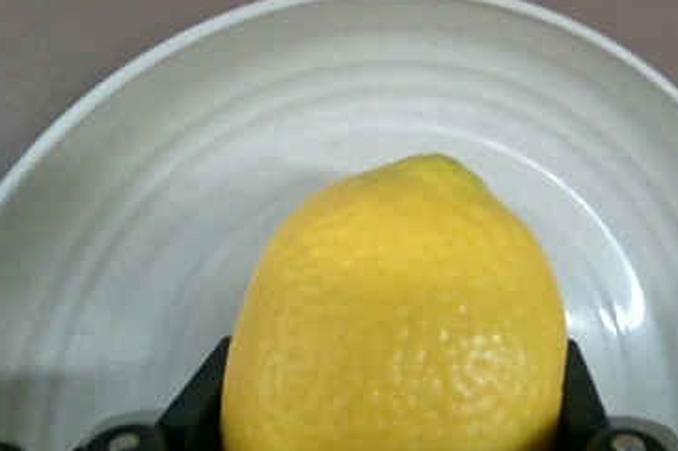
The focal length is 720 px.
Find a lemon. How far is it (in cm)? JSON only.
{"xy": [397, 356], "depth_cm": 11.1}
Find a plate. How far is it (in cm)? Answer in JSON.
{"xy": [123, 205], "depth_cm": 15.4}
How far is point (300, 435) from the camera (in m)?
0.111
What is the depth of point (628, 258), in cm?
18.4
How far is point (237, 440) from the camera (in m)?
0.117
